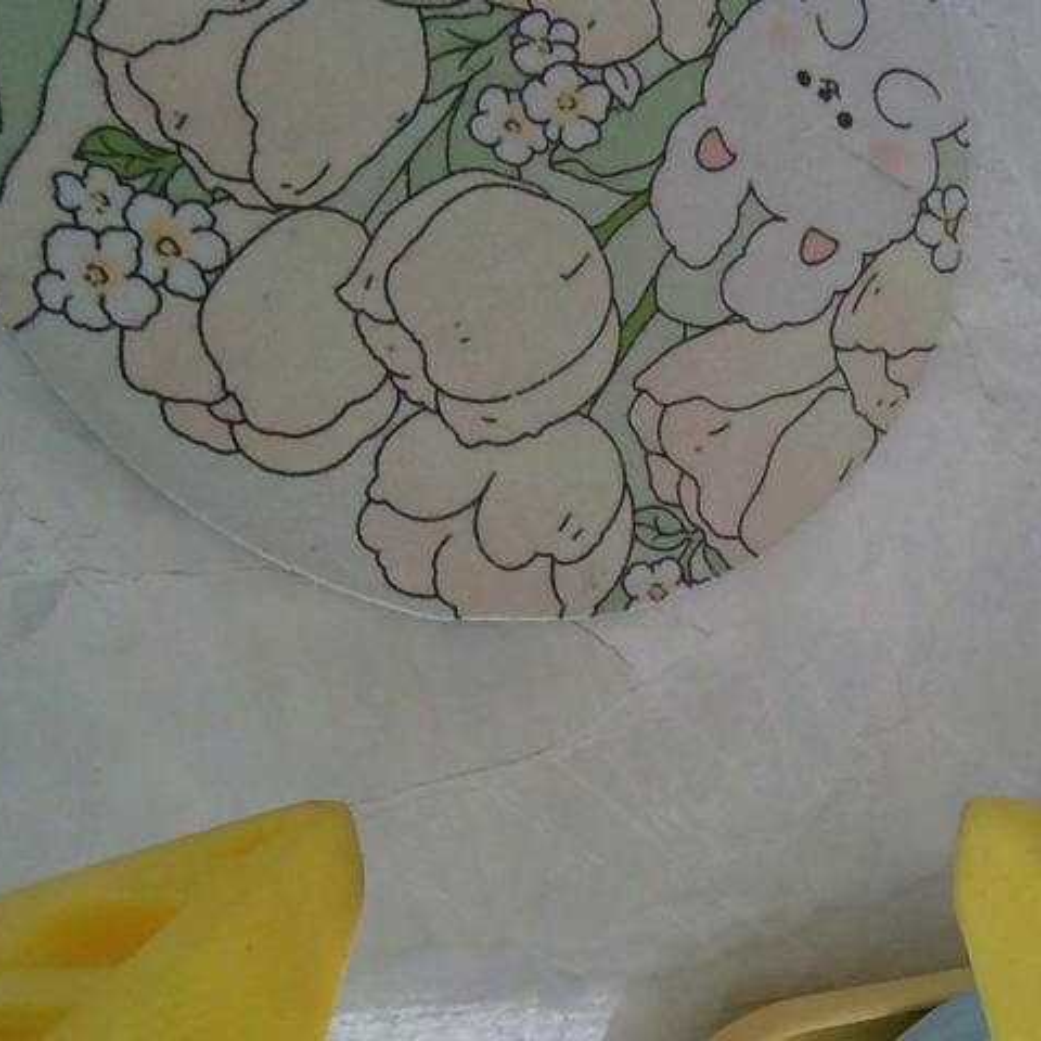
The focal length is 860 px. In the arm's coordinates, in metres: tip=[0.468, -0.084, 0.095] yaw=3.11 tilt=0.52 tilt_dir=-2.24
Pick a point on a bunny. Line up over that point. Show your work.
Bunny: pixel (814, 120)
Spot straight below the gripper: (531, 696)
Offset right in the picture ≈ 0.056 m
Offset up in the picture ≈ 0.111 m
Picture right, in the arm's axes = (cos(yaw), sin(yaw)) = (cos(3.11), sin(3.11)) = (-1.000, 0.032)
Picture up, in the arm's axes = (-sin(yaw), cos(yaw)) = (-0.032, -1.000)
Move = offset right * picture right + offset up * picture up = 0.056 * (-1.000, 0.032) + 0.111 * (-0.032, -1.000) = (-0.060, -0.109) m
Target = tip + move = (0.468, -0.084) + (-0.060, -0.109) = (0.408, -0.193) m
Length of the move = sqrt((-0.060)^2 + (-0.109)^2) = 0.124 m
Lined up to begin with (within 0.02 m)? 0.124 >= 0.02, so no
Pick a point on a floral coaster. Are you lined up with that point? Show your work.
Floral coaster: pixel (510, 309)
Spot straight below the gripper: (531, 696)
Offset right in the picture ≈ -0.004 m
Offset up in the picture ≈ 0.072 m
Picture right, in the arm's axes = (cos(yaw), sin(yaw)) = (cos(3.11), sin(3.11)) = (-1.000, 0.032)
Picture up, in the arm's axes = (-sin(yaw), cos(yaw)) = (-0.032, -1.000)
Move = offset right * picture right + offset up * picture up = -0.004 * (-1.000, 0.032) + 0.072 * (-0.032, -1.000) = (0.002, -0.072) m
Target = tip + move = (0.468, -0.084) + (0.002, -0.072) = (0.470, -0.156) m
Length of the move = sqrt(0.002^2 + (-0.072)^2) = 0.072 m
Lined up (within 0.02 m)? 0.072 >= 0.02, so no
